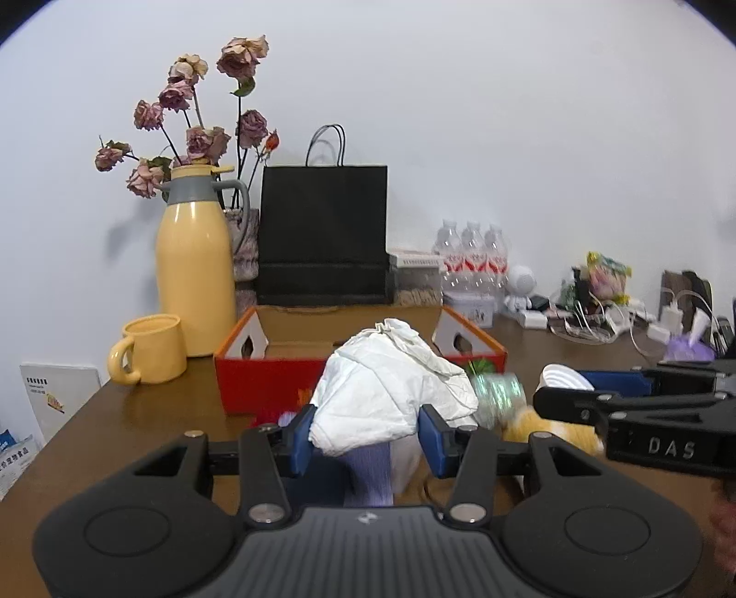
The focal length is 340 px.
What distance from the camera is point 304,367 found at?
0.35m

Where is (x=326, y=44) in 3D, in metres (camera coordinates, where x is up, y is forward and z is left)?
(0.691, 0.601, 0.102)

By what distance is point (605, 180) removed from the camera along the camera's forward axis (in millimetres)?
782

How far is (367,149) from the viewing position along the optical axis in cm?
70.4

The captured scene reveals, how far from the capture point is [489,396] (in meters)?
0.33

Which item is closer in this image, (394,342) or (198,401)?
(394,342)

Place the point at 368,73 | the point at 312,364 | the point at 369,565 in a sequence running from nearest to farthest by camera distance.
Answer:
1. the point at 369,565
2. the point at 312,364
3. the point at 368,73

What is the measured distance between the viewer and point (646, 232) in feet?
2.78

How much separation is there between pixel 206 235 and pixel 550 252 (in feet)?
2.75

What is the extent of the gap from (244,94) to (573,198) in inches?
33.91

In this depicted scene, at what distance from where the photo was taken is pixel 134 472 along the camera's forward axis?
65mm

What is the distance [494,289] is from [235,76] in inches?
28.40

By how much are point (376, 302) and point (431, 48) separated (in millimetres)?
671

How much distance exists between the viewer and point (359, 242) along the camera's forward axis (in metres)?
0.66

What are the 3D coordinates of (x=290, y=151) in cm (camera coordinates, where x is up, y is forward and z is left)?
(41.0, 68.3, 17.8)

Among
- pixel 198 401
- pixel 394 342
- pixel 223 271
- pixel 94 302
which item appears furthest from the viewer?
pixel 94 302

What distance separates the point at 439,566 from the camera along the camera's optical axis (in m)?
0.04

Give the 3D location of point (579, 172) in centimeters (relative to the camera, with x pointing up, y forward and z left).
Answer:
(46.1, 76.9, -60.6)

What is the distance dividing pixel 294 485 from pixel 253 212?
1.895ft

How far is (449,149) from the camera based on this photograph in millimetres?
723

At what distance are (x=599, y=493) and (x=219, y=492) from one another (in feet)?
0.90

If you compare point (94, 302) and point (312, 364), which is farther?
point (94, 302)

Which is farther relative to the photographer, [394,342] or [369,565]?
[394,342]
